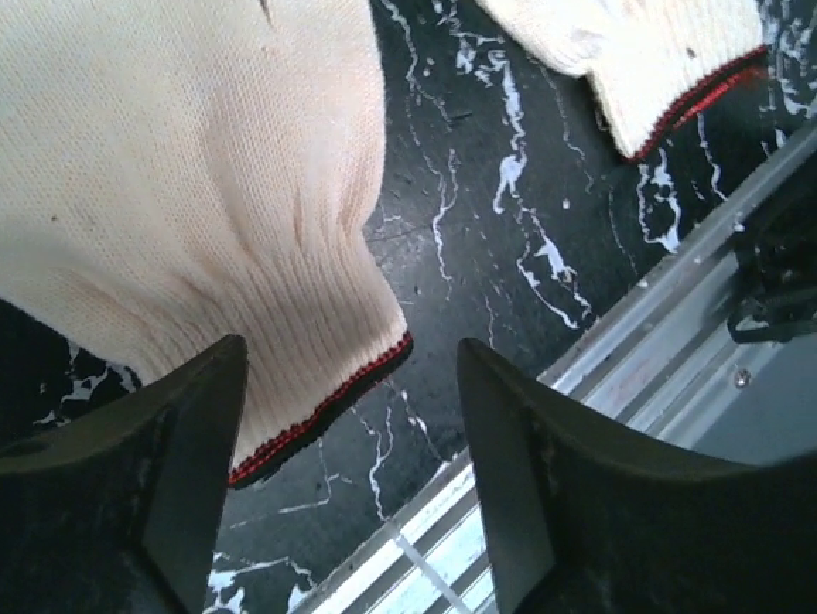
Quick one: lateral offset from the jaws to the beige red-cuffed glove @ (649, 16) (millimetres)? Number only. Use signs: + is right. 108
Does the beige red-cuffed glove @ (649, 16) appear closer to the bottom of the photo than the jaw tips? no
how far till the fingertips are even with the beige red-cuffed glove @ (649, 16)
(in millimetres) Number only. 123
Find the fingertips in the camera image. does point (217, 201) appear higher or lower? higher
